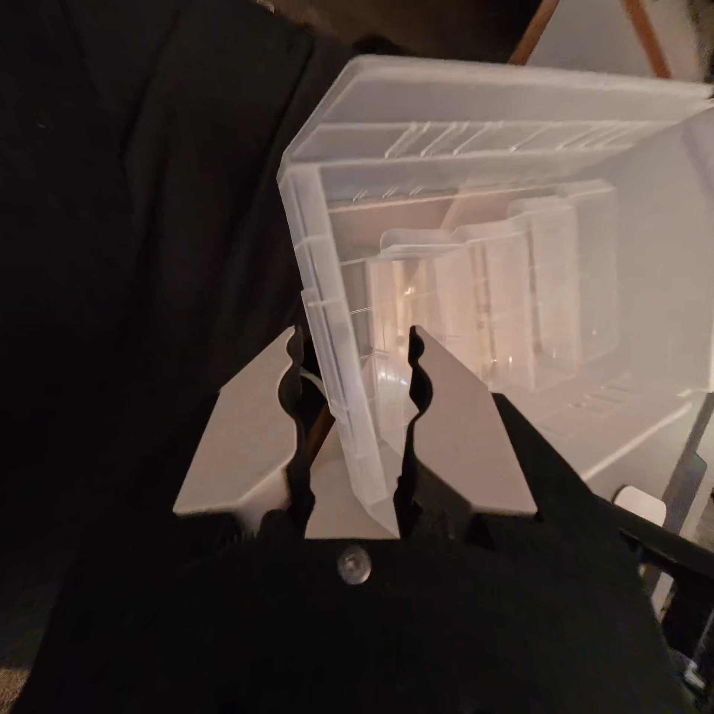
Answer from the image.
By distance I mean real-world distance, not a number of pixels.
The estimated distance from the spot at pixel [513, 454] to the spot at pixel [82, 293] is 7.7 inches.
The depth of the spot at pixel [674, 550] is 7.5 inches.
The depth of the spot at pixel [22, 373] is 5.6 inches.
